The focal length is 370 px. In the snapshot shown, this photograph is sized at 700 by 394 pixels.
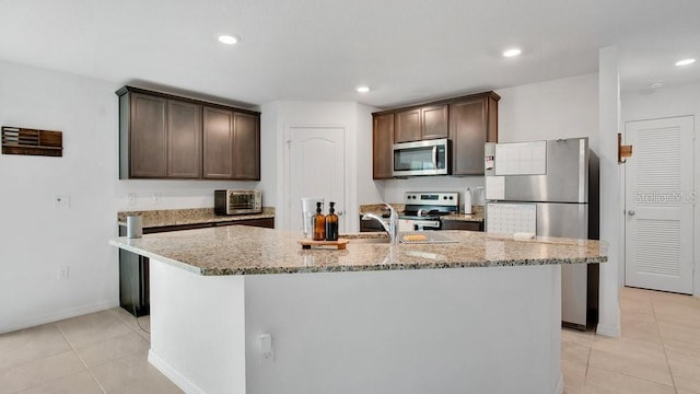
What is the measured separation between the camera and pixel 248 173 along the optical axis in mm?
4715

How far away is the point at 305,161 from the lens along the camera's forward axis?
15.0ft

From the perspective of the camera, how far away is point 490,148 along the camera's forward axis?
3.53 meters

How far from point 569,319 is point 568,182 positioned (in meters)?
1.18

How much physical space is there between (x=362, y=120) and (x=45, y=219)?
11.4 ft

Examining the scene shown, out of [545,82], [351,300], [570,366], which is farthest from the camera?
[545,82]

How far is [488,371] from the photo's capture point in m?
1.79

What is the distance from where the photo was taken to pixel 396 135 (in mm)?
4684

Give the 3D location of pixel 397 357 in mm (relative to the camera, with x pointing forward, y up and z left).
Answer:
(1756, -767, -228)

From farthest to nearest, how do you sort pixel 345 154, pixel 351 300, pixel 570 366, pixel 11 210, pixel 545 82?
pixel 345 154, pixel 545 82, pixel 11 210, pixel 570 366, pixel 351 300

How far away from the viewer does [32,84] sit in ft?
10.8

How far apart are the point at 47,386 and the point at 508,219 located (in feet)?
11.9

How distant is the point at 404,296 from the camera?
1750 millimetres

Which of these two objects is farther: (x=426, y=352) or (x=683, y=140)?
(x=683, y=140)

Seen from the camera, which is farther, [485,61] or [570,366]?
[485,61]

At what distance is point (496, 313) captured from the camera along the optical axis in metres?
1.78

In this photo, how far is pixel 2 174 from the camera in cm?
314

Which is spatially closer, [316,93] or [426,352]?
[426,352]

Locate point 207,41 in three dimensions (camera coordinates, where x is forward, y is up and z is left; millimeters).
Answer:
(2756, 1171, 1072)

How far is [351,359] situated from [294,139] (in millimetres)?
3250

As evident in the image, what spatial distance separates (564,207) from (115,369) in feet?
11.8

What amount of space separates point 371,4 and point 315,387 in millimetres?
2165

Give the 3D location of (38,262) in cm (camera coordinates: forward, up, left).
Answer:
(335, -59, 284)
